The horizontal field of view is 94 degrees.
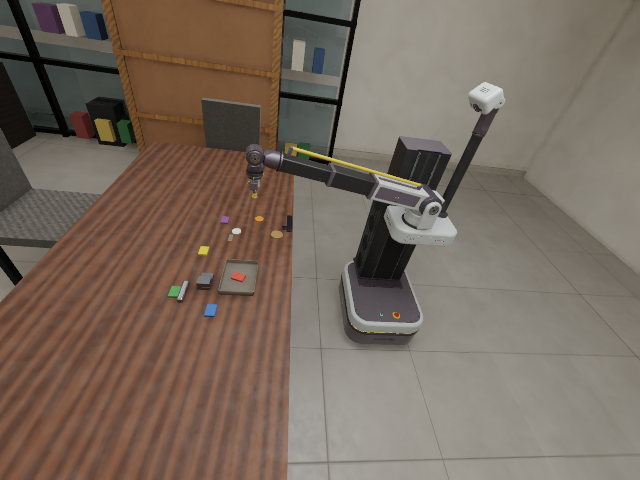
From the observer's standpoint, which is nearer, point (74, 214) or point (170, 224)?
point (170, 224)

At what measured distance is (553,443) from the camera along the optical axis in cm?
167.1

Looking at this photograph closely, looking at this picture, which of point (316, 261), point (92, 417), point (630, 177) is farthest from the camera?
point (630, 177)

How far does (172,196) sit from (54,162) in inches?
96.26

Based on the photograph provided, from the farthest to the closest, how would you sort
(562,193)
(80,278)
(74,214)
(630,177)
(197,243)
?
(562,193) → (630,177) → (74,214) → (197,243) → (80,278)

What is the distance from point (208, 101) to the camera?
2.469 metres

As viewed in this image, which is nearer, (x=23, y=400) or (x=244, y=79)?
(x=23, y=400)

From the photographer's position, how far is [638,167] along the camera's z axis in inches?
123.14

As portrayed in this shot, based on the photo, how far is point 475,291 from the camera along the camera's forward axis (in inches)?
99.01

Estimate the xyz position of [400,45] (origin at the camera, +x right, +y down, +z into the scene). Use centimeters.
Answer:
(92.5, -223.5, 342.6)

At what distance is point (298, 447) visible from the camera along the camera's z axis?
4.851ft

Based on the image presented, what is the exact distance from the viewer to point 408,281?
2.130 m

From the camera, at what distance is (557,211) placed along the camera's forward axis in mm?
3889

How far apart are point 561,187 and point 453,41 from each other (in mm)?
2375

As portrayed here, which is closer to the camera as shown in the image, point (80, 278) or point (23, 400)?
point (23, 400)

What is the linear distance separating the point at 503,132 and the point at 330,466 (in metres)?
4.529

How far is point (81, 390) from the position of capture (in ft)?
2.819

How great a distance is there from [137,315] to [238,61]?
2.527 m

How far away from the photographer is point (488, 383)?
189.1cm

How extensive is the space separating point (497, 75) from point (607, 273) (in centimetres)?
256.6

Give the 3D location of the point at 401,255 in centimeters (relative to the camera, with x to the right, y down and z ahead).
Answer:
(53.4, 10.2, 195.3)

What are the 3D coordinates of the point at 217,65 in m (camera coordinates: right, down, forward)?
(-0.932, -1.587, 2.711)

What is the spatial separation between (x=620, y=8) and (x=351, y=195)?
362.3 centimetres
